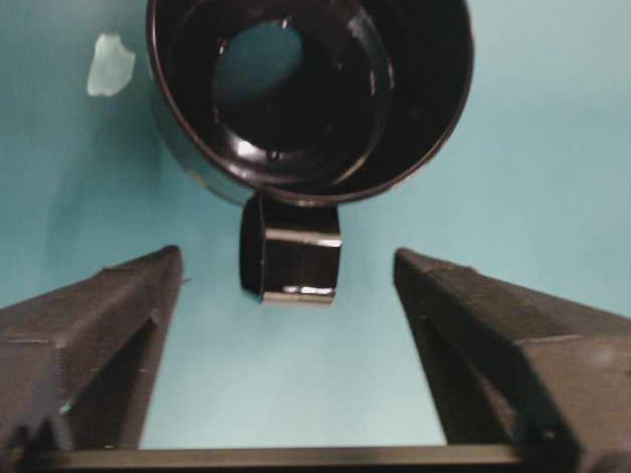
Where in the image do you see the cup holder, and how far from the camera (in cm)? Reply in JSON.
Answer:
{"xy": [310, 93], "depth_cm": 18.9}

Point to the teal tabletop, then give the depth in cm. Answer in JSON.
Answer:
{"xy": [555, 195], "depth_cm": 21.8}

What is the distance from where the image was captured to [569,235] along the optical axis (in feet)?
0.718

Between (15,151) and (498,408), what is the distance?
0.470 ft

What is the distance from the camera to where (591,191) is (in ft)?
0.727

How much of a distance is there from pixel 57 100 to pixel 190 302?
7.0cm

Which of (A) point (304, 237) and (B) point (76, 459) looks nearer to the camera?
(B) point (76, 459)

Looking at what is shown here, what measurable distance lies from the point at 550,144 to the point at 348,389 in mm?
107

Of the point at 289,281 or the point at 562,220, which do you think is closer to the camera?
the point at 289,281

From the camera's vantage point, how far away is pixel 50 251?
0.180 metres

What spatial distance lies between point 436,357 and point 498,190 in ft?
0.292

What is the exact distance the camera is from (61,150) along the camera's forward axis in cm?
18.1

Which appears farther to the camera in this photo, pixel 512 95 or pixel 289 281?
pixel 512 95

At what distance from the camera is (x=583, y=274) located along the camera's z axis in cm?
22.0

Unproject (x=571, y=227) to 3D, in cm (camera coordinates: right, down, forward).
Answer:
(8.7, -0.3, 21.9)

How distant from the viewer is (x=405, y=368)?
20.4 centimetres

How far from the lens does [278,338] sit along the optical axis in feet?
0.638

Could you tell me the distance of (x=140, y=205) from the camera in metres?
0.186

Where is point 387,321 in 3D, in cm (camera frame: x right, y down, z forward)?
(2.3, 2.7, 20.3)
